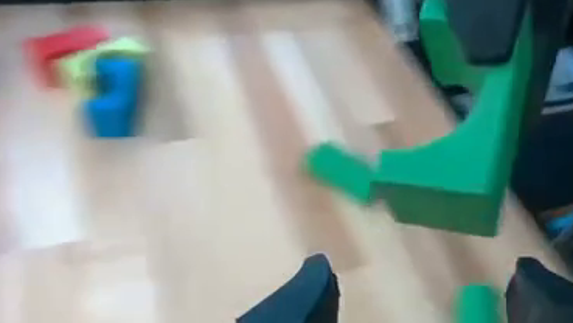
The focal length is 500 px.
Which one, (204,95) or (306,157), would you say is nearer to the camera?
(306,157)

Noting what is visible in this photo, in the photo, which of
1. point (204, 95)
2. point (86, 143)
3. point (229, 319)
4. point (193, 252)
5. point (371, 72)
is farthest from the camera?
point (371, 72)

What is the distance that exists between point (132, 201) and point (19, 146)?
98mm

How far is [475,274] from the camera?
34.0cm

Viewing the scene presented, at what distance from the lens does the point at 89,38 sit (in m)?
0.456

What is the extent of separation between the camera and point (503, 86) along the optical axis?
0.132 metres

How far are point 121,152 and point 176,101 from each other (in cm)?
7.0

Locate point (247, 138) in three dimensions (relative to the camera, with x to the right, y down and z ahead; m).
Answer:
(-0.030, -0.018, 0.424)

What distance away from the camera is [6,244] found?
34.4 centimetres

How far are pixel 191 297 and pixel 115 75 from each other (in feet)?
0.635

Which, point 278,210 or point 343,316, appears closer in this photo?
point 343,316

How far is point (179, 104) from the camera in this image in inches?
17.63

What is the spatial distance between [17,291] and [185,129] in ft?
0.545

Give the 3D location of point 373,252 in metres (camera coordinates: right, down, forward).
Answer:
(0.062, 0.065, 0.351)

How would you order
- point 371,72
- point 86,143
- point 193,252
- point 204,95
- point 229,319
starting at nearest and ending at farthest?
point 229,319
point 193,252
point 86,143
point 204,95
point 371,72

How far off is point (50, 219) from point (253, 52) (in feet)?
0.796

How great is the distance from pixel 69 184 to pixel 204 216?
0.097 m

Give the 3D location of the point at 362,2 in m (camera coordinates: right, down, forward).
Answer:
(0.091, -0.187, 0.598)

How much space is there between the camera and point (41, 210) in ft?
1.193

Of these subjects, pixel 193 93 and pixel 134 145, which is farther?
pixel 193 93

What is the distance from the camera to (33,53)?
44.0 cm

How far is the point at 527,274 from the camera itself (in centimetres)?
8.8

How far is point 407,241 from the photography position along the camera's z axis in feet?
1.175
